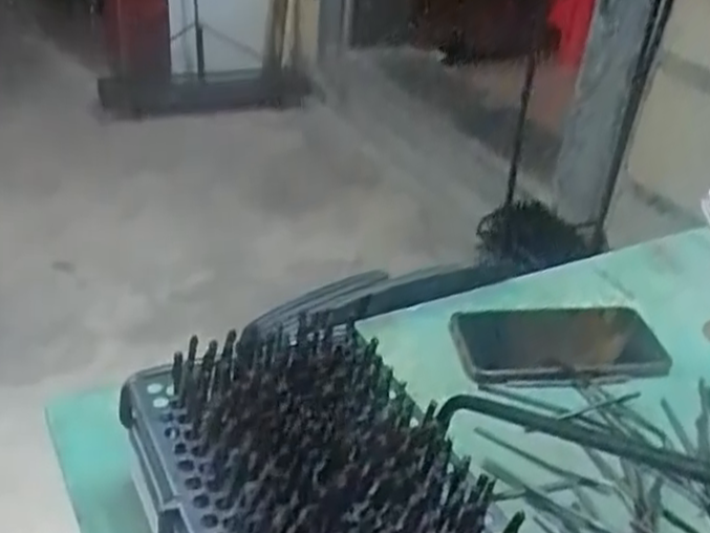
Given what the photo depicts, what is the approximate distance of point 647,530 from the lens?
0.49m

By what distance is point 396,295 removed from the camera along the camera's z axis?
656 millimetres

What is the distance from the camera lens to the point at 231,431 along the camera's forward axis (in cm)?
40.0

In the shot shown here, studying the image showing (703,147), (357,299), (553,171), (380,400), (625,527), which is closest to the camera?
(380,400)

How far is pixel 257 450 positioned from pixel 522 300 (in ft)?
1.16

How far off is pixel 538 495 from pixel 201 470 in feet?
0.76

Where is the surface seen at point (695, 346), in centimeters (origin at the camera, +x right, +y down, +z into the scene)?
(28.2, 6.6, 66.3)

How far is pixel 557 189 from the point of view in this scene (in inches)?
62.56

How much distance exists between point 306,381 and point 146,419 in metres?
0.09

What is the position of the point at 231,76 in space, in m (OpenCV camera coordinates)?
(-0.417, -0.640, 2.687)

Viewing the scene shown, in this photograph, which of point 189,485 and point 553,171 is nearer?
point 189,485

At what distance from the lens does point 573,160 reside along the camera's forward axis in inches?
62.14

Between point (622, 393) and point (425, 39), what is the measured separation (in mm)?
1745

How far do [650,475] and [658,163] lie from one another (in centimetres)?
108.9

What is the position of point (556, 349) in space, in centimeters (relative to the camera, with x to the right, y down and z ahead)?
(16.0, 6.6, 63.7)

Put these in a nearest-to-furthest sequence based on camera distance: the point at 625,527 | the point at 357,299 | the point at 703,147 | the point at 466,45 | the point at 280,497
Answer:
the point at 280,497 → the point at 625,527 → the point at 357,299 → the point at 703,147 → the point at 466,45

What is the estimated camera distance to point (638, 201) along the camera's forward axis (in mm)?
1515

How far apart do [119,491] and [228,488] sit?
11.2 centimetres

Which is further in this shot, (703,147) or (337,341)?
(703,147)

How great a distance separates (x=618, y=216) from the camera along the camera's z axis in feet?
5.06

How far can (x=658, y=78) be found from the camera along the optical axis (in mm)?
1468

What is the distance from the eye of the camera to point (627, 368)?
627mm

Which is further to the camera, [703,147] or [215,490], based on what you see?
[703,147]
